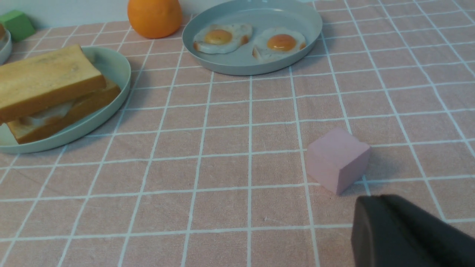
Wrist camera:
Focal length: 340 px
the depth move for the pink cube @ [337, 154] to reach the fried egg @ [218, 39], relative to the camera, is farther
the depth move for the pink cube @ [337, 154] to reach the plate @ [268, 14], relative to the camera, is farther
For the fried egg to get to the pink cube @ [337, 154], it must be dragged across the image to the right.
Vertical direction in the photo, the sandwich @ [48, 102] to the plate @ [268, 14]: up.
